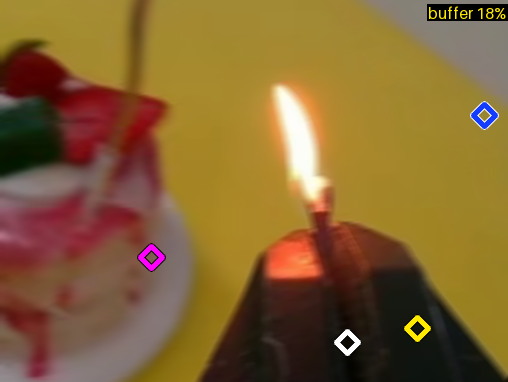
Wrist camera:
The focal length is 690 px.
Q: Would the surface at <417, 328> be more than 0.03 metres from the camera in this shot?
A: Yes.
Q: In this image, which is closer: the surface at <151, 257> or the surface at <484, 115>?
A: The surface at <151, 257>.
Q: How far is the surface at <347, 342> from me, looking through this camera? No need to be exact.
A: Approx. 0.07 metres.
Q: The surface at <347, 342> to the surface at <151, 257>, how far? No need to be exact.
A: Approx. 0.18 metres.
